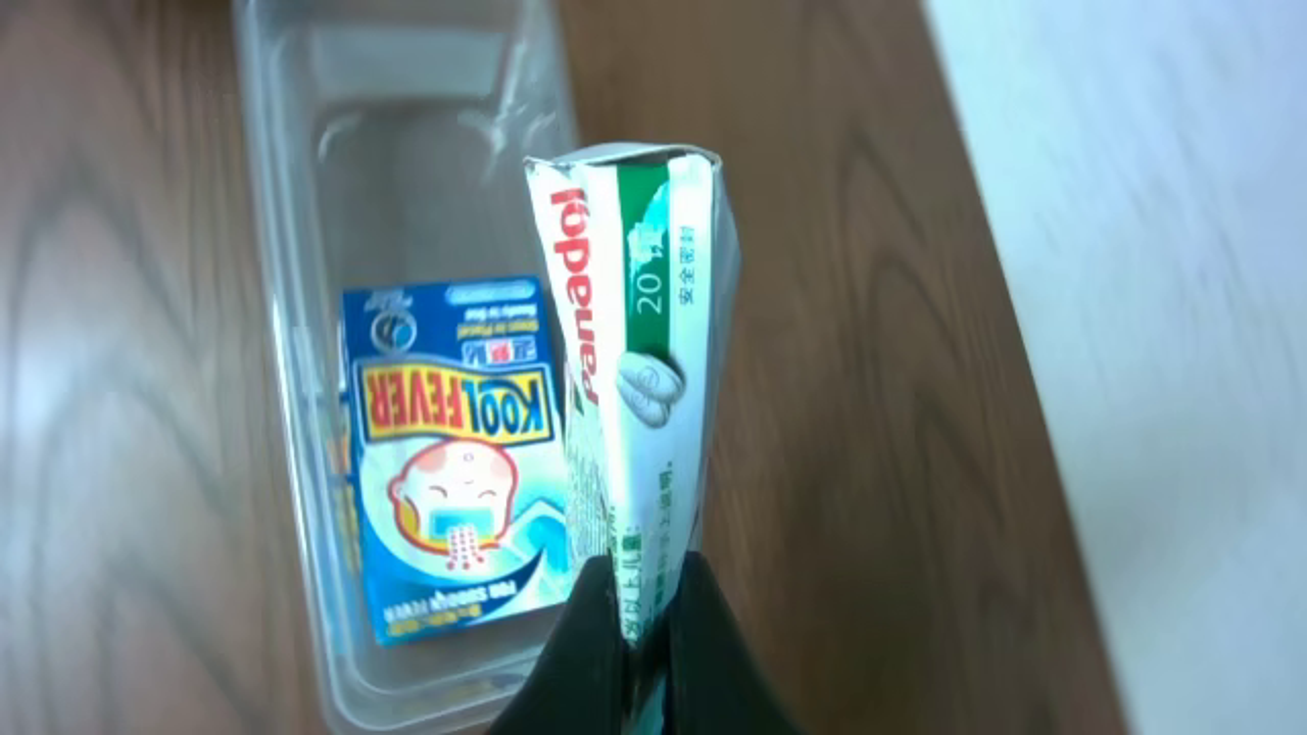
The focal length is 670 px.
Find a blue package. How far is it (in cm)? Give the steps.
Pixel: (456, 452)
Edge pixels: (435, 285), (476, 624)
Apparent span = √((476 − 435)² + (624 − 285)²) = 341 px
Actual span ≈ 17.0 cm
Distance from the camera = focal length × actual span / apparent span = 670 × 17.0 / 341 = 33.4 cm
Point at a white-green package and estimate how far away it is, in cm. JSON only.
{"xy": [619, 305], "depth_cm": 7.6}
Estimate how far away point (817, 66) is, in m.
0.477
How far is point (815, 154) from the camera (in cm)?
46.5
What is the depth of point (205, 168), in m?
0.344
